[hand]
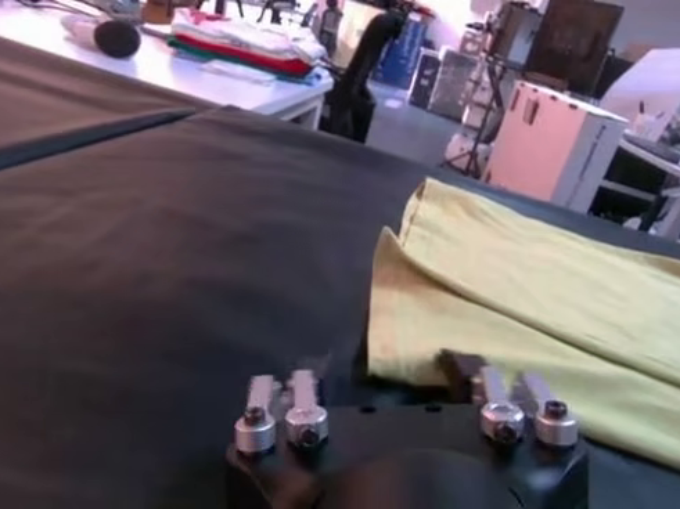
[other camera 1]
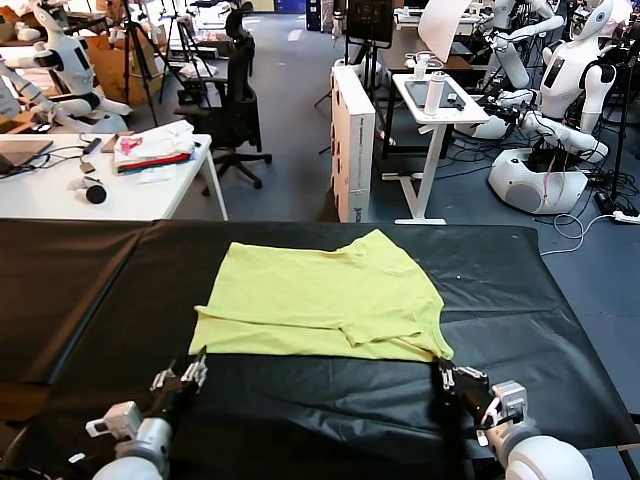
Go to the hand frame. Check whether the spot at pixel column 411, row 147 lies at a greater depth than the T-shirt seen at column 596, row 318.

yes

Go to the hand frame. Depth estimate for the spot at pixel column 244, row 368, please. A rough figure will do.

218 millimeters

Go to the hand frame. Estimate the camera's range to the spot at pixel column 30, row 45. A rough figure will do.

689 millimeters

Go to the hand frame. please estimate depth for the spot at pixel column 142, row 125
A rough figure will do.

479 millimeters

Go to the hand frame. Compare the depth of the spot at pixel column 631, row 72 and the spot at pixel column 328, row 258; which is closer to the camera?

the spot at pixel column 328, row 258

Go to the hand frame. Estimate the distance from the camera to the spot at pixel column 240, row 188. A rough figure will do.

397 millimeters

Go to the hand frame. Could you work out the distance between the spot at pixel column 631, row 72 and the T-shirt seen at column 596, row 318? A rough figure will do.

3010 millimeters

